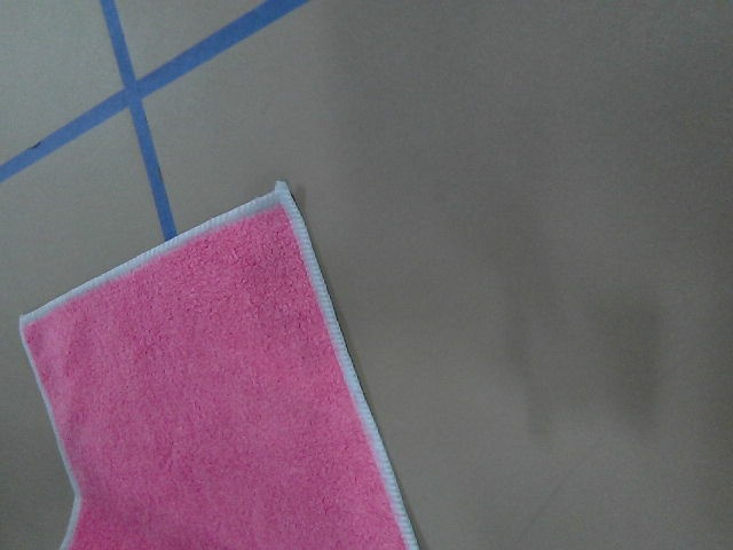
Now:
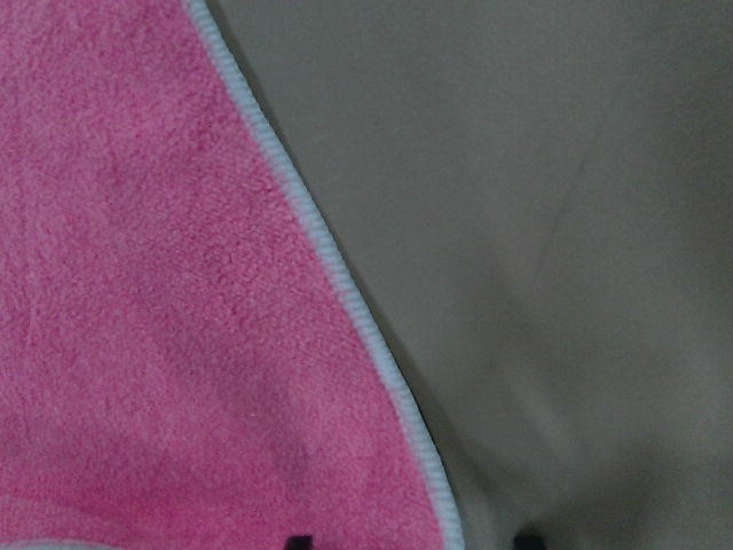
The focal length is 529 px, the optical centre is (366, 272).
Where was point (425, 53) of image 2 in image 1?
[472, 405]
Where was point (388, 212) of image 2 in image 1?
[434, 479]
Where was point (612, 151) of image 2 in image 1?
[569, 497]
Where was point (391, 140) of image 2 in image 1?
[443, 442]
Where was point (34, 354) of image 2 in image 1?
[169, 476]
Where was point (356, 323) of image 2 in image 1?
[403, 535]
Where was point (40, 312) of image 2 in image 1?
[180, 452]
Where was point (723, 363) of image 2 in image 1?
out of view
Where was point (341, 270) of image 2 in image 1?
[399, 502]
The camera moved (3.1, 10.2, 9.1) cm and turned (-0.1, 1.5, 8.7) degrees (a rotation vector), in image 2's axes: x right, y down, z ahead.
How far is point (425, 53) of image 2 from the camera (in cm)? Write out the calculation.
Match in image 1: (472, 405)
Lens distortion: small
With the camera's turn undone = (472, 405) rotated by (0.1, -1.5, -8.7) degrees = (476, 387)
Disparity in y = 387 − 53 = 334 px
Pixels from centre = 387 − 272 = 115 px
Depth = (focal length × move down − pixels from centre × move ahead) ÷ disparity = (529 × 10.2 − 115 × 9.1) ÷ 334 = (5395.8 − 1046.5) ÷ 334 = 4349.3 ÷ 334 = 13.0 cm
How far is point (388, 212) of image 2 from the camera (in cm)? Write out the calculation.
Match in image 1: (434, 479)
Lens distortion: small
With the camera's turn undone = (434, 479) rotated by (0.1, -1.5, -8.7) degrees = (450, 466)
Disparity in y = 466 − 212 = 254 px
Pixels from centre = 466 − 272 = 194 px
Depth = (focal length × move down − pixels from centre × move ahead) ÷ disparity = (529 × 10.2 − 194 × 9.1) ÷ 254 = (5395.8 − 1765.4) ÷ 254 = 3630.4 ÷ 254 = 14.3 cm
